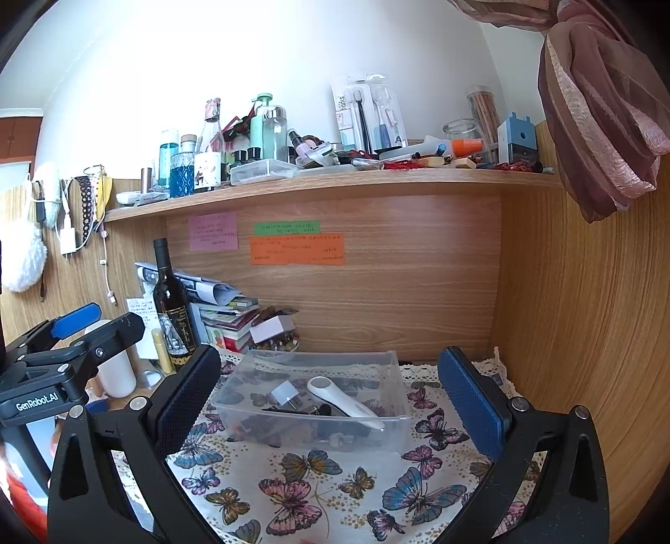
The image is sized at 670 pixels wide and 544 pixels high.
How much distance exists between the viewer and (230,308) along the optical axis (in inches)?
19.11

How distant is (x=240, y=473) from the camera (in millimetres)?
245

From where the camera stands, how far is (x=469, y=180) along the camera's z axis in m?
0.23

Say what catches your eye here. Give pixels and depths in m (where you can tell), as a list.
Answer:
- clear plastic bin (391,433)
- small white plug adapter (282,393): 0.367 m
- wooden shelf (335,184): 0.263 m
- dark wine bottle (169,305): 0.399 m
- butterfly cloth (301,485): 0.234 m
- wooden side panel (586,314)

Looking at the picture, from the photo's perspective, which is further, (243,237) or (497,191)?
(243,237)

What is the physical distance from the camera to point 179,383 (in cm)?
7.5

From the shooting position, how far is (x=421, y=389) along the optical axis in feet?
1.31

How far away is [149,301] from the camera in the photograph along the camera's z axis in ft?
1.50

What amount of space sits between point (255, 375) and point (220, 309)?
14.6 cm

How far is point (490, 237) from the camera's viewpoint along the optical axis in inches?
16.53

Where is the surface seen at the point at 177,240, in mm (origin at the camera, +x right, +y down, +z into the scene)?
(-391, -96, 582)

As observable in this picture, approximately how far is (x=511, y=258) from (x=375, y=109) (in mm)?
355

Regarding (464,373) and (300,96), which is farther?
(300,96)

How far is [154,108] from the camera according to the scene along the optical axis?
20.21 inches

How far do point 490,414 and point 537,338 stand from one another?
1.055 feet

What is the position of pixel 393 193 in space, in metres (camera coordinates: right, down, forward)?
(0.100, -0.131, 0.379)

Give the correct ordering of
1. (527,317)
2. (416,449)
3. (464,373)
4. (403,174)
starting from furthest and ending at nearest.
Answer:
1. (527,317)
2. (416,449)
3. (403,174)
4. (464,373)

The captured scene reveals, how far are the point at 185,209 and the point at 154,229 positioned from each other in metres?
0.26
